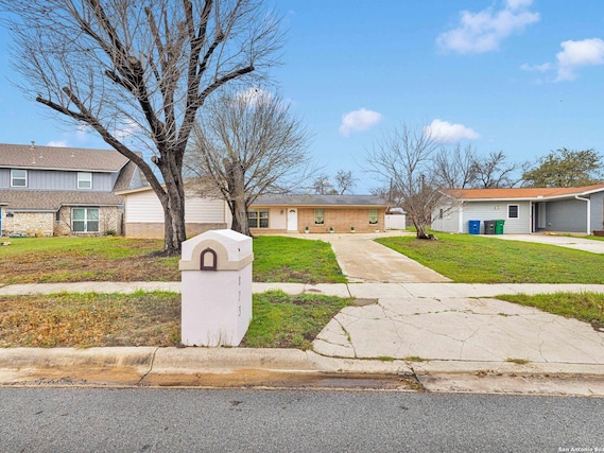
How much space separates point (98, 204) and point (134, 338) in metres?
23.9

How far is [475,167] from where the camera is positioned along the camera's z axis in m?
43.6

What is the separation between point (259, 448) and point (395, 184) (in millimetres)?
15391

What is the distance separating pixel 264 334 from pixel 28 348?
2.65 m

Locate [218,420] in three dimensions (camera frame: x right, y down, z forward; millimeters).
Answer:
(-646, 1505, 2661)

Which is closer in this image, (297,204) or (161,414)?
(161,414)

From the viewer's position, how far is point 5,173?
24995 millimetres

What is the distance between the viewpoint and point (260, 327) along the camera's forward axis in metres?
4.52

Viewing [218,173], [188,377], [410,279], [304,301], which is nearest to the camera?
[188,377]

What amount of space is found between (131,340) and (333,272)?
224 inches

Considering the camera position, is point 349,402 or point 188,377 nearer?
point 349,402

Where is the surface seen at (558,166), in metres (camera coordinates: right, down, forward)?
(29.76, -6.99, 38.79)

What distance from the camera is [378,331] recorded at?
4.54m

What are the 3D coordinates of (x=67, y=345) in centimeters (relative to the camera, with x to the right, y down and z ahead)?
(-271, 138, 402)

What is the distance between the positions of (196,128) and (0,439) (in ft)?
44.8

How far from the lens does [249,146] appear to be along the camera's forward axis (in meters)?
16.0

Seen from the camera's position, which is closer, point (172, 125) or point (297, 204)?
point (172, 125)

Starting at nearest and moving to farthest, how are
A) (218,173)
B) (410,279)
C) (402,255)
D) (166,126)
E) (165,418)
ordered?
1. (165,418)
2. (410,279)
3. (166,126)
4. (402,255)
5. (218,173)

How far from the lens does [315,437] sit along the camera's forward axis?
8.00ft

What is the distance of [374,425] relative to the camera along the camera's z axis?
8.44ft

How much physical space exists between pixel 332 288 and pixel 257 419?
4663mm

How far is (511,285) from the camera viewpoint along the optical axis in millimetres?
7289

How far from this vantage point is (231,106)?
15.4 m
